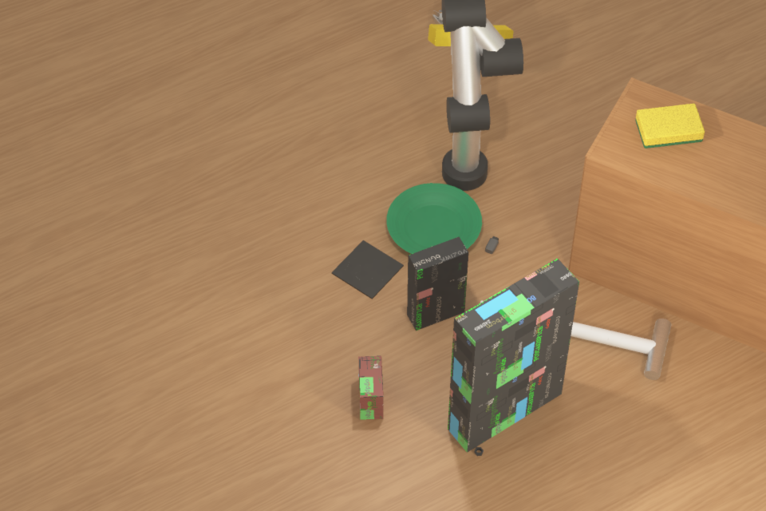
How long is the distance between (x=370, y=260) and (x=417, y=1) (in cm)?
65.1

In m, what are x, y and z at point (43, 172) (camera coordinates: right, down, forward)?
(-0.626, -0.152, 3.084)

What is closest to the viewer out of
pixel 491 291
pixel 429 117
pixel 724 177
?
pixel 724 177

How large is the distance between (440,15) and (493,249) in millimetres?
500

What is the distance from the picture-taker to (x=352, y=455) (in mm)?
2728

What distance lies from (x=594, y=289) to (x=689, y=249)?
23.7 cm

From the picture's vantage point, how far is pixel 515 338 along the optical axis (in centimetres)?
254.2

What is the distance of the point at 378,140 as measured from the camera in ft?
10.266

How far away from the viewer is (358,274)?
2941 mm

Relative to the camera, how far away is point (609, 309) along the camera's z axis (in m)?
2.900

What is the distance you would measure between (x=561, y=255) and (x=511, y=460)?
0.429m

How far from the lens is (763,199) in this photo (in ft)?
8.678

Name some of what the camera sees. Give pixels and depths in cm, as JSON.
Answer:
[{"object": "plug", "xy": [491, 245], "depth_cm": 296.9}, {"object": "tile", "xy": [367, 269], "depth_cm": 294.8}]

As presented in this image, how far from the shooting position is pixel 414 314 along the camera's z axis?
2.845 metres

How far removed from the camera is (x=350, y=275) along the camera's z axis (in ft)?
9.647

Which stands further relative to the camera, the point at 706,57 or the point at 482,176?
the point at 706,57

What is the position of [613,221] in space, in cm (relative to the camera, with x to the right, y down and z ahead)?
(38.3, -5.6, 278.2)

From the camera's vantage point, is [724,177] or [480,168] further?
[480,168]
